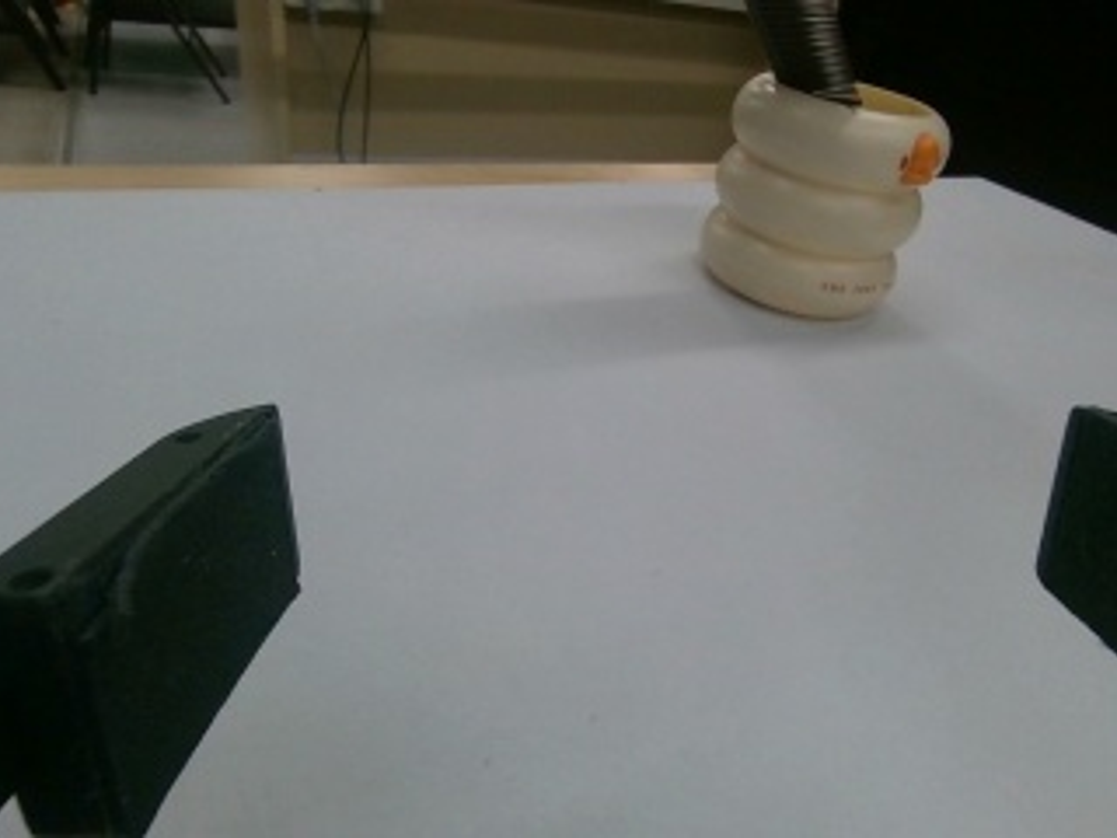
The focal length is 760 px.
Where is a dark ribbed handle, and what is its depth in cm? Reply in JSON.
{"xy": [815, 61], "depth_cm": 32.5}
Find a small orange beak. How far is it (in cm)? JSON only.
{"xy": [923, 162], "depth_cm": 33.1}
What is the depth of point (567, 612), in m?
0.20
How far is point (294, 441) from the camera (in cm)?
24.4
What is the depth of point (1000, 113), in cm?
134.7
